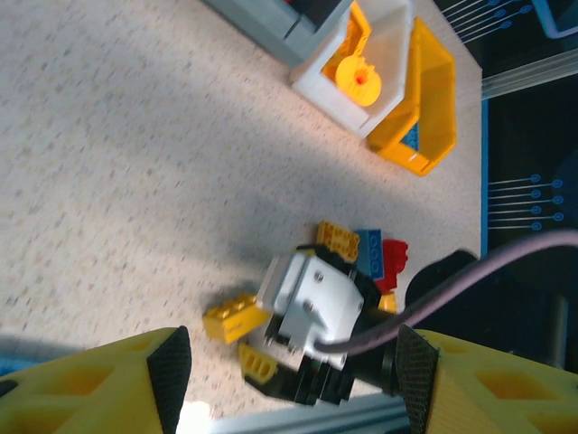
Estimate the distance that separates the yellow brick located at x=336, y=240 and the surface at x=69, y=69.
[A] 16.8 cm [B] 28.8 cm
[B] 28.8 cm
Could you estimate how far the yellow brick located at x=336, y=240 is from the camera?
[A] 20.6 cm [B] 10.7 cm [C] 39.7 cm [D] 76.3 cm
[C] 39.7 cm
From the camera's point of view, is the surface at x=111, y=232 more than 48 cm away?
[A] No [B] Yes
[A] No
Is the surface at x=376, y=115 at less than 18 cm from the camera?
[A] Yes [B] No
[B] No
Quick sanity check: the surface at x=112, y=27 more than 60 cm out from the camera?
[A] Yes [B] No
[B] No
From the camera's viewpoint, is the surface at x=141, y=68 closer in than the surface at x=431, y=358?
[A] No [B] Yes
[A] No
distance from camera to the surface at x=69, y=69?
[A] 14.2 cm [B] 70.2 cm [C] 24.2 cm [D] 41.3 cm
[C] 24.2 cm
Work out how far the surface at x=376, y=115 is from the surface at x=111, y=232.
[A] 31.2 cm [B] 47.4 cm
[A] 31.2 cm
